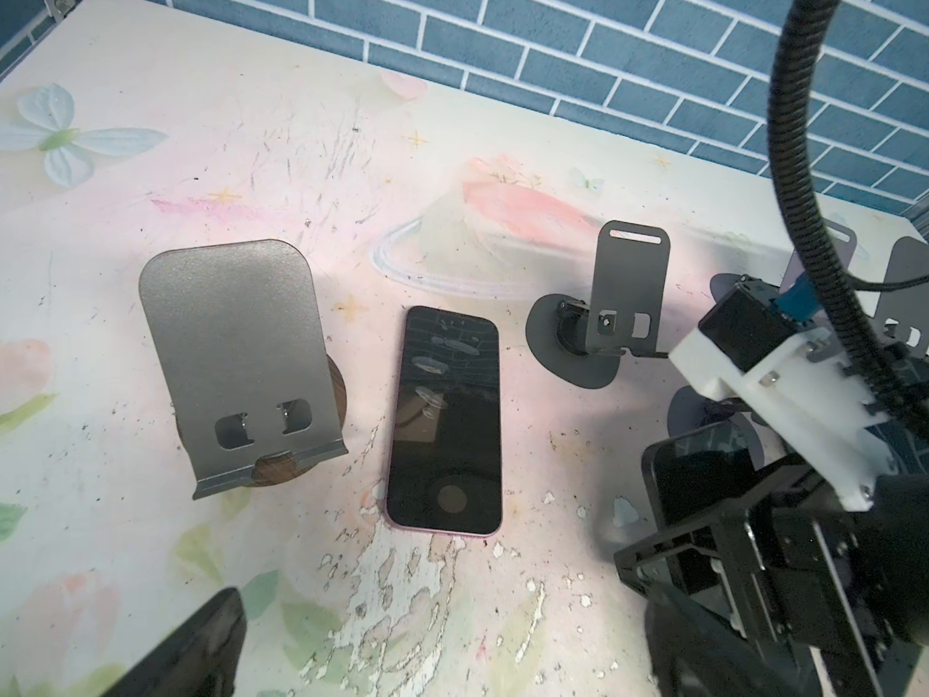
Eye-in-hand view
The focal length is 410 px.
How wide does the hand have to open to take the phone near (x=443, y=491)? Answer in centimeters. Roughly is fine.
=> 7 centimeters.
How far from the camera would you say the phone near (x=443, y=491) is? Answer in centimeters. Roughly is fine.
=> 25 centimeters.
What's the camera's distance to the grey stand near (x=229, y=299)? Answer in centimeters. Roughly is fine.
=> 18 centimeters.
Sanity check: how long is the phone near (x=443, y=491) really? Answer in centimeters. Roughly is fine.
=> 14 centimeters.
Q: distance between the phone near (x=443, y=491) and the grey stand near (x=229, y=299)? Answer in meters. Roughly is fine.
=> 0.15 meters.
